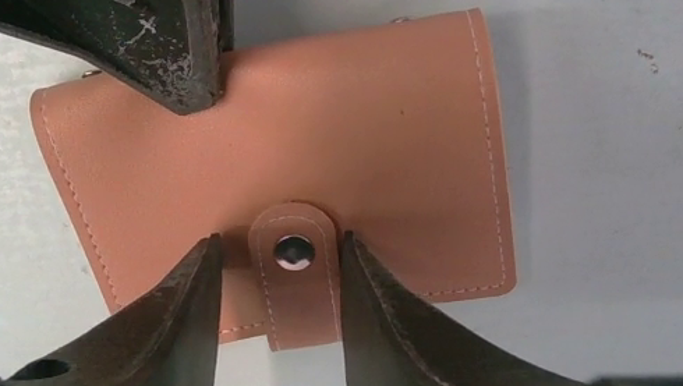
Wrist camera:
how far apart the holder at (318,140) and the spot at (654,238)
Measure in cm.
roughly 10.7 centimetres
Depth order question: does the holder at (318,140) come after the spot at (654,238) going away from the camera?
no
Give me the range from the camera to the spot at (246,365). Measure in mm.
roughly 179 millimetres
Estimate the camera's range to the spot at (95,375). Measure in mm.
roughly 68 millimetres
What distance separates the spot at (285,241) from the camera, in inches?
roughly 5.7 inches
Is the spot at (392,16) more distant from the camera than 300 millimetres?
no
